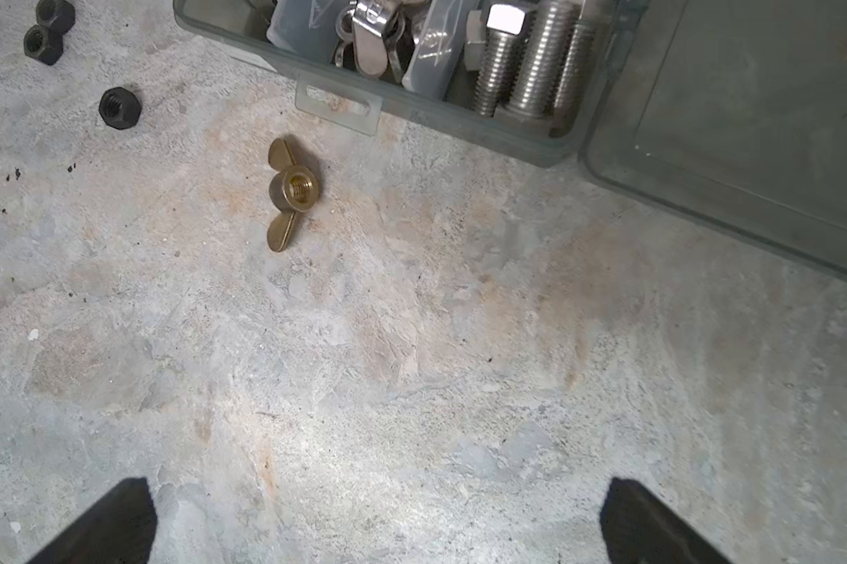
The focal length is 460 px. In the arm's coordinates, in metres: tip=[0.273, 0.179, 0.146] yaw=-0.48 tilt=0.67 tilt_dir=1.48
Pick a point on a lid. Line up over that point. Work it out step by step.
Lid: at (830, 103)
Going straight down, the gripper lands at: (454, 390)
Offset right in the picture ≈ 0.157 m
Offset up in the picture ≈ 0.113 m
Picture right, in the arm's axes = (cos(yaw), sin(yaw)) = (cos(-0.48), sin(-0.48)) = (0.887, -0.462)
Picture up, in the arm's axes = (-sin(yaw), cos(yaw)) = (0.462, 0.887)
Move = offset right × picture right + offset up × picture up = 0.157 × (0.887, -0.462) + 0.113 × (0.462, 0.887) = (0.191, 0.028) m
Goal = tip + move = (0.273, 0.179) + (0.191, 0.028) = (0.464, 0.207) m
Distance to move = √(0.191² + 0.028²) = 0.193 m
Lined up before moving (within 0.02 m)? 0.193 ≥ 0.02, so no
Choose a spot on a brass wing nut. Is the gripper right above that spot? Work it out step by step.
Brass wing nut: at (294, 186)
Going straight down, the gripper lands at: (454, 390)
Offset right in the picture ≈ -0.080 m
Offset up in the picture ≈ 0.098 m
Picture right, in the arm's axes = (cos(yaw), sin(yaw)) = (cos(-0.48), sin(-0.48)) = (0.887, -0.462)
Picture up, in the arm's axes = (-sin(yaw), cos(yaw)) = (0.462, 0.887)
Move = offset right × picture right + offset up × picture up = -0.080 × (0.887, -0.462) + 0.098 × (0.462, 0.887) = (-0.026, 0.124) m
Goal = tip + move = (0.273, 0.179) + (-0.026, 0.124) = (0.247, 0.303) m
Distance to move = √((-0.026)² + 0.124²) = 0.127 m
Lined up (within 0.02 m)? 0.127 ≥ 0.02, so no
